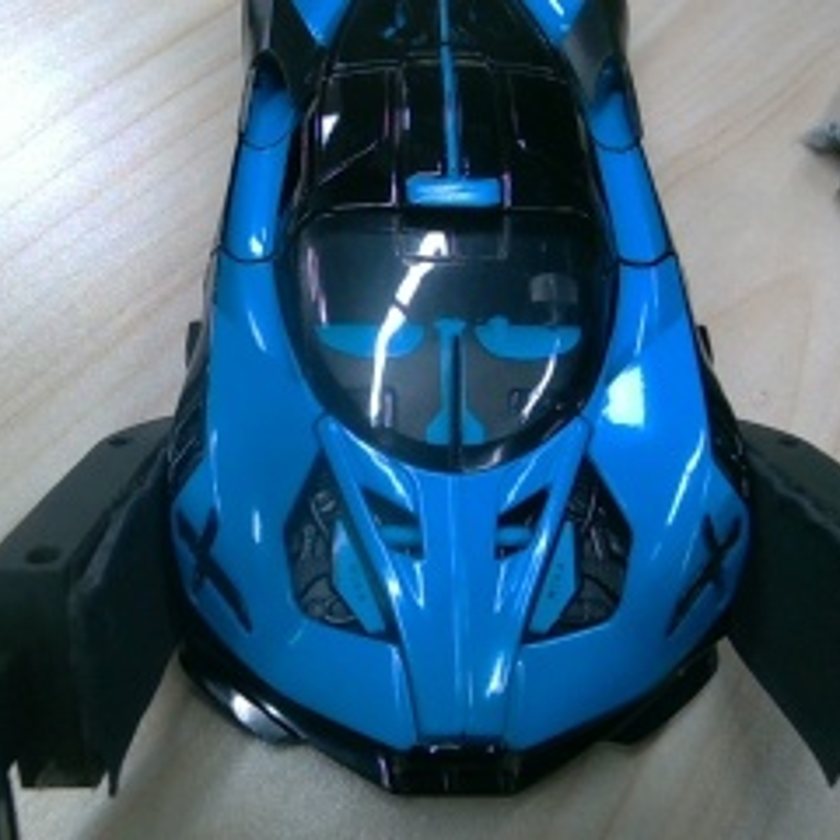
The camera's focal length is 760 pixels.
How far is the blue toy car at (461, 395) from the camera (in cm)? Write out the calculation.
Physical size ≈ 5.8 cm
Endpoints: (183, 395), (719, 395)
Apparent size = 719 − 183 = 536 px
Distance from the camera = focal length × physical size / apparent size = 760 × 5.8 / 536 = 8.2 cm
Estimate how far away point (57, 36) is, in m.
0.166
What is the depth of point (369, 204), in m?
0.086
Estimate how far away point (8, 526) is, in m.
0.108
